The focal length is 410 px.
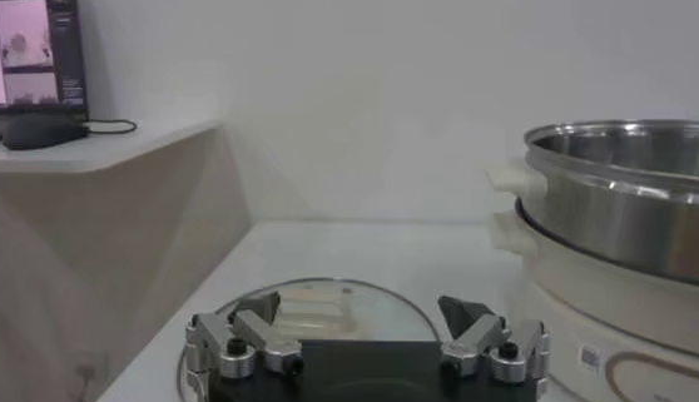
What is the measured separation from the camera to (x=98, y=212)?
0.86 m

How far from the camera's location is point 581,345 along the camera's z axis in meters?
0.36

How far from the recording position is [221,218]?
83.1 cm

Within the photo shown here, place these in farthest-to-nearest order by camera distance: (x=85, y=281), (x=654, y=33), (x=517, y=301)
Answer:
(x=85, y=281)
(x=654, y=33)
(x=517, y=301)

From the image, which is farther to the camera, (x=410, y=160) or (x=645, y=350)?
(x=410, y=160)

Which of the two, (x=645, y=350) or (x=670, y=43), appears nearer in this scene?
(x=645, y=350)

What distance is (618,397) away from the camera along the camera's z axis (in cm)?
33.9

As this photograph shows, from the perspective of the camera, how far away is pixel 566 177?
337 millimetres

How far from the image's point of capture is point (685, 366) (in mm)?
302

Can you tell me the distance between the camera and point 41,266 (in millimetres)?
929

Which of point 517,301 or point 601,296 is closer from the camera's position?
point 601,296

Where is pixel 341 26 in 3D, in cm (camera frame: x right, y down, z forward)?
(-1.4, -29.6, 70.1)

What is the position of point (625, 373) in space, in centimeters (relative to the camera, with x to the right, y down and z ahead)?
(22.2, 13.9, 33.1)

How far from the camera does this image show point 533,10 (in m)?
0.65

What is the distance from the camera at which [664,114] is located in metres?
0.67

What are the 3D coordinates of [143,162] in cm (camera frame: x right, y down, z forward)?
(-41.2, -7.7, 81.5)

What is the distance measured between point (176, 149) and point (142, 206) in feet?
0.49

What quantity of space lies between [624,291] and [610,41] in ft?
1.67

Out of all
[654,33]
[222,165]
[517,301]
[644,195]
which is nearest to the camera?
[644,195]

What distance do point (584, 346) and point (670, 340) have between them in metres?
0.07

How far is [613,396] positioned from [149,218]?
0.82m

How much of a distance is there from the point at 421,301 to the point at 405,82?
0.38 m

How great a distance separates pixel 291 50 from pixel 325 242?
34.1 cm
